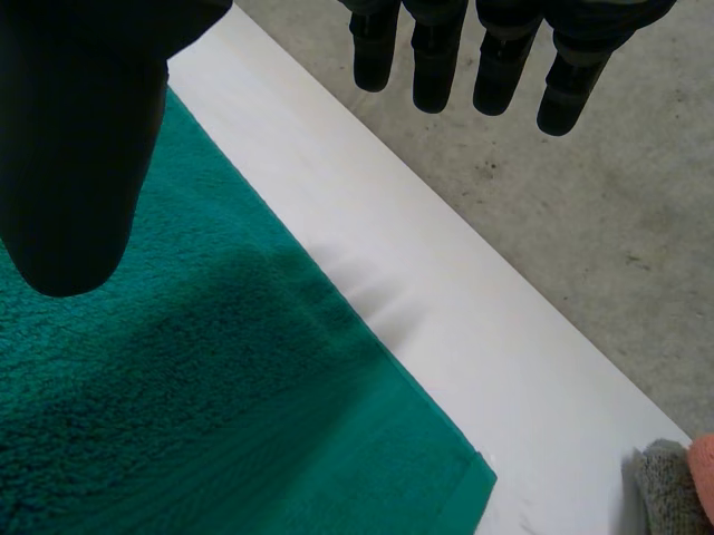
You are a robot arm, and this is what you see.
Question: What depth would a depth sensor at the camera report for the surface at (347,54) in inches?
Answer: 25.0

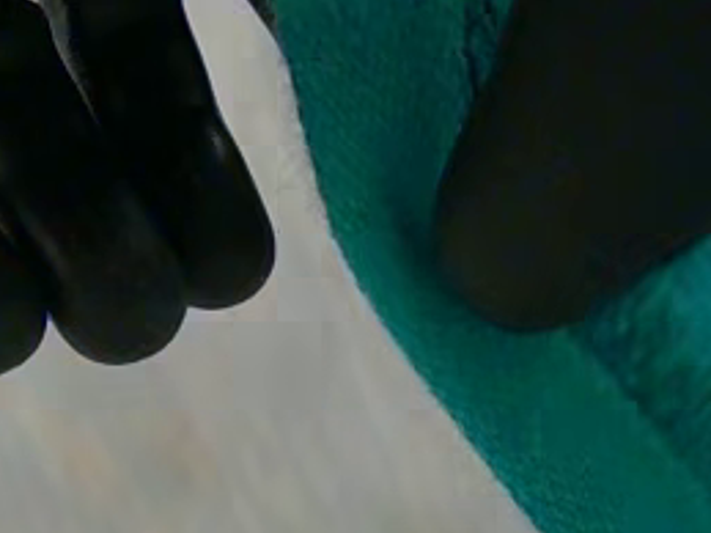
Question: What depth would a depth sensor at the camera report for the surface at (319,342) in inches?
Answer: 26.6

